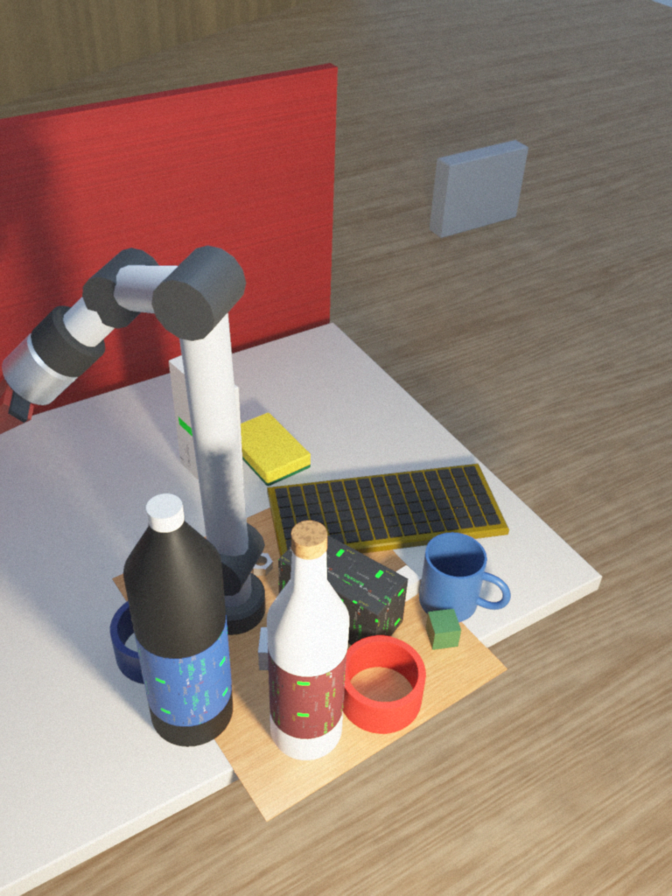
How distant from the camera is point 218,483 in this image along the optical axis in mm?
884

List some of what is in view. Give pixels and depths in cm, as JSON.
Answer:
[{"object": "mug", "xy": [458, 590], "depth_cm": 100.8}]

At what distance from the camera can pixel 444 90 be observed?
13.862 ft

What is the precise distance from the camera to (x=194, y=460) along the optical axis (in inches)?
47.26

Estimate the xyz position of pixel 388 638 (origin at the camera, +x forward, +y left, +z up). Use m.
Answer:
(0.971, -0.057, -0.210)

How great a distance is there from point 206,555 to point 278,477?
0.439 meters

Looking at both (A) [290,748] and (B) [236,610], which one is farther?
(B) [236,610]

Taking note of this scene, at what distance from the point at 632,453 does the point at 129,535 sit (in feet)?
5.046

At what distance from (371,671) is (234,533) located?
226mm

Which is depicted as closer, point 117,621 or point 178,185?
point 117,621

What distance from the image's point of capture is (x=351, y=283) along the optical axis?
2.868 meters

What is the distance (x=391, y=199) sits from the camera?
10.925ft

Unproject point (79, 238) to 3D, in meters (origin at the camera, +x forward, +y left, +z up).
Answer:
(1.219, 0.355, 0.290)

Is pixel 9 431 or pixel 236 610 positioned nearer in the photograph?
pixel 236 610

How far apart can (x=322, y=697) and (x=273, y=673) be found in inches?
2.07

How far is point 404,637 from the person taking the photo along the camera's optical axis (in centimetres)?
103.1

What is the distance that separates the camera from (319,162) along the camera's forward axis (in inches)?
53.32

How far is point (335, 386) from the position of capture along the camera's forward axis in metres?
1.391
